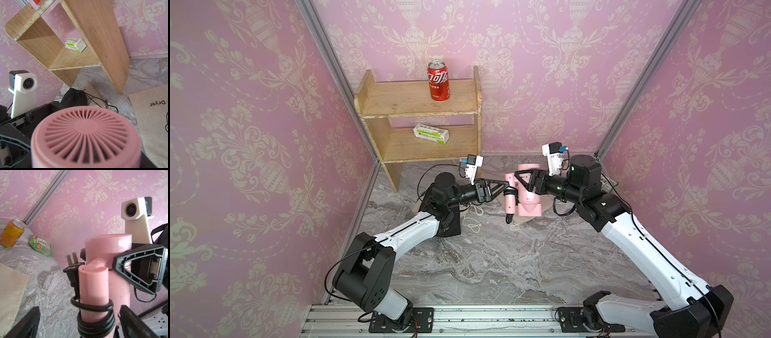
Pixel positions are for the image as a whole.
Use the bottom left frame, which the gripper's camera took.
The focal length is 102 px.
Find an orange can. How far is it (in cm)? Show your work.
Location: (11, 233)
Opposite edges: (3, 246), (20, 221)
Span in the image = √((20 − 3)² + (246 − 221)²) = 30 px
Physical span ≈ 12.5 cm
Depth = focal length × physical span ÷ span in the image = 102 × 12.5 ÷ 30 = 42.5 cm
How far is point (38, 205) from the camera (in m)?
0.690
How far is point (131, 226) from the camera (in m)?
0.186
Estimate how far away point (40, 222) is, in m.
0.738
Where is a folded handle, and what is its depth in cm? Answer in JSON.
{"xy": [93, 283], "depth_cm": 9.8}
